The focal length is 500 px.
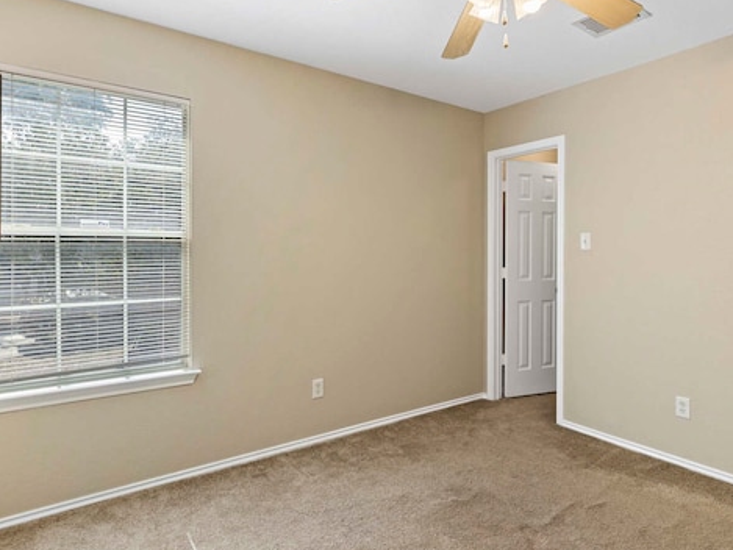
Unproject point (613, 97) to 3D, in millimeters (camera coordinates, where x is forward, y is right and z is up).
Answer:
(3140, 1605, 1152)

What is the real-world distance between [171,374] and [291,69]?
194 cm

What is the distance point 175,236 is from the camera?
2790mm

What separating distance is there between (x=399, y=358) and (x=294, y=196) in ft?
4.64

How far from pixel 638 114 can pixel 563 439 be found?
84.5 inches

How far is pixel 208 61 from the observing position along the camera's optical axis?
285 cm

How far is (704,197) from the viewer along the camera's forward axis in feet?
8.86

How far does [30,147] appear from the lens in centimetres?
239

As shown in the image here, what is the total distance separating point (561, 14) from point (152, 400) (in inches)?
113

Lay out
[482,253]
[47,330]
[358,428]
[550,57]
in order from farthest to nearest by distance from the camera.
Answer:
[482,253], [358,428], [550,57], [47,330]

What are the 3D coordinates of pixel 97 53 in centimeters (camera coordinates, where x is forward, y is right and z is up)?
(254, -131, 109)

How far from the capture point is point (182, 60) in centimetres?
277

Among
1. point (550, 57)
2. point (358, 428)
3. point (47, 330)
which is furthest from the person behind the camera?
point (358, 428)

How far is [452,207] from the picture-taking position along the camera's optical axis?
13.0 feet

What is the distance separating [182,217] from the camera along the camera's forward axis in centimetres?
280

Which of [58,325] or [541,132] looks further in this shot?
[541,132]

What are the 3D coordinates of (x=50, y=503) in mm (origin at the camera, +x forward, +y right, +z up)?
(2480, -1481, -1079)

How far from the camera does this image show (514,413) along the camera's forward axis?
3810mm

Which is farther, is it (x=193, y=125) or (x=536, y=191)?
(x=536, y=191)

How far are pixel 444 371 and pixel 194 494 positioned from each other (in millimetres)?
2041

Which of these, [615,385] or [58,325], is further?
[615,385]

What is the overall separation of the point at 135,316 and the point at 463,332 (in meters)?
2.45

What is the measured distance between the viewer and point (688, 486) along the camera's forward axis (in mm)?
2574
